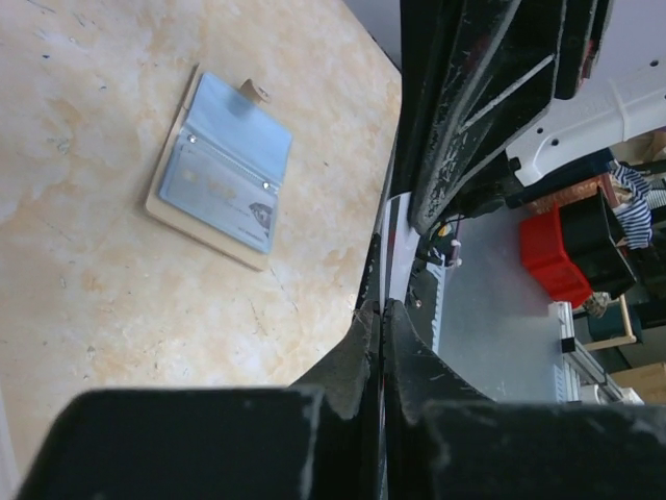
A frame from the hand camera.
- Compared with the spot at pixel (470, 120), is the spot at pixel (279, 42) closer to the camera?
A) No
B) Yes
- A)
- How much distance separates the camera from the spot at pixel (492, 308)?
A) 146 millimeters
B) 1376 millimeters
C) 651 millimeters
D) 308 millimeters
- C)
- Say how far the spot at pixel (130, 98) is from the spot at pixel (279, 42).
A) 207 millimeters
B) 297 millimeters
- A)
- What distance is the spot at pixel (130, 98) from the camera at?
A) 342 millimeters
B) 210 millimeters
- A)
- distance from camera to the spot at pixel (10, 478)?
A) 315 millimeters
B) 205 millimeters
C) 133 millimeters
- B)
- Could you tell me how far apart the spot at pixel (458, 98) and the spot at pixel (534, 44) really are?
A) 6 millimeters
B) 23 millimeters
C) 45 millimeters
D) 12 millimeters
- C)
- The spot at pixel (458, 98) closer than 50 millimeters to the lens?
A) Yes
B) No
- B)
